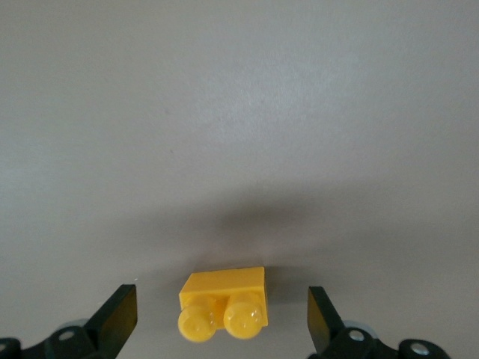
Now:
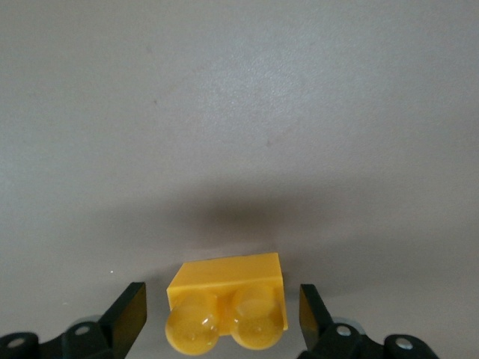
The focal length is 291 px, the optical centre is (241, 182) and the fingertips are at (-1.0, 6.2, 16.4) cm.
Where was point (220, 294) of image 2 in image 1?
[218, 298]
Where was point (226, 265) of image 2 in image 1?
[223, 276]
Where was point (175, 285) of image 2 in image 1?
[185, 291]
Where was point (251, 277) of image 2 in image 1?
[241, 286]
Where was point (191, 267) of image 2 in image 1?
[197, 277]
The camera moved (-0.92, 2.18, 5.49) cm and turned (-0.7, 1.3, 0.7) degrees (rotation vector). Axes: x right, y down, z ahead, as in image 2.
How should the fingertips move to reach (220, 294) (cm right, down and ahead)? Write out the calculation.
In image 1: (218, 298)
Lens distortion: small
Without the rotation = (218, 298) rotated by (0.7, -1.3, -0.7) degrees = (213, 294)
Shift in x = 213 - 220 = -7 px, too small to triangulate
Depth by eye ≈ 15.1 cm
Right of the camera = (x - centre x) · depth / focal length = (220 - 241) · 15.1 / 291 = -1.1 cm
Down from the camera = (y - centre y) · depth / focal length = (294 - 182) · 15.1 / 291 = 5.8 cm
Offset = (right, down, depth) - fingertips = (-1.1, 5.8, 15.1) - (-1.0, 6.2, 16.4) = (-0.1, -0.4, -1.3) cm
Would the fingertips close on that exact spot? yes
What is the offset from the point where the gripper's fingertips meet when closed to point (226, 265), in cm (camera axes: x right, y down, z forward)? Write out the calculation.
In image 1: (223, 276)
Lens distortion: small
Without the rotation = (223, 276) rotated by (0.7, -1.3, -0.7) degrees = (218, 272)
Shift in x = 218 - 226 = -8 px, too small to triangulate
Depth by eye ≈ 17.5 cm
Right of the camera = (x - centre x) · depth / focal length = (226 - 241) · 17.5 / 291 = -0.9 cm
Down from the camera = (y - centre y) · depth / focal length = (265 - 182) · 17.5 / 291 = 5.0 cm
Offset = (right, down, depth) - fingertips = (-0.9, 5.0, 17.5) - (-1.0, 6.2, 16.4) = (0.1, -1.2, 1.1) cm
Would the fingertips close on that exact spot? maybe
